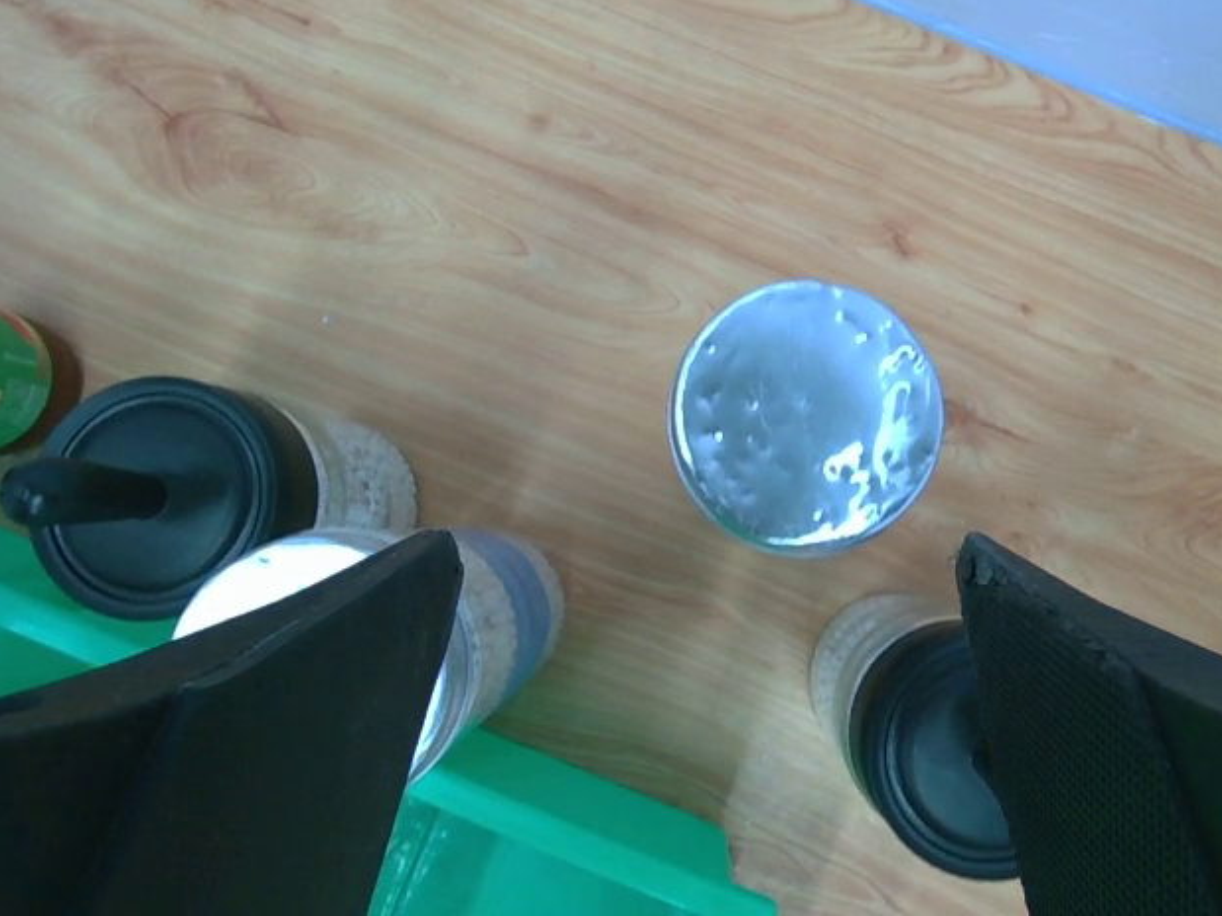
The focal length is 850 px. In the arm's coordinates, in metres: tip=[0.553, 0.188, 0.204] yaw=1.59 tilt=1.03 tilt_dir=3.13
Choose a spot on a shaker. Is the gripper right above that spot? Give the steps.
Shaker: pixel (184, 470)
Where the gripper would land: (698, 564)
Error right in the picture ≈ -0.127 m
Error up in the picture ≈ 0.020 m
Picture right, in the arm's axes = (cos(yaw), sin(yaw)) = (cos(1.59), sin(1.59)) = (-0.019, 1.000)
Picture up, in the arm's axes = (-sin(yaw), cos(yaw)) = (-1.000, -0.019)
Move = error right × picture right + error up × picture up = -0.127 × (-0.019, 1.000) + 0.020 × (-1.000, -0.019) = (-0.018, -0.127) m
Goal = tip + move = (0.553, 0.188) + (-0.018, -0.127) = (0.535, 0.061) m
Length of the move = √((-0.018)² + (-0.127)²) = 0.128 m
Lined up (within 0.02 m)? 0.128 ≥ 0.02, so no
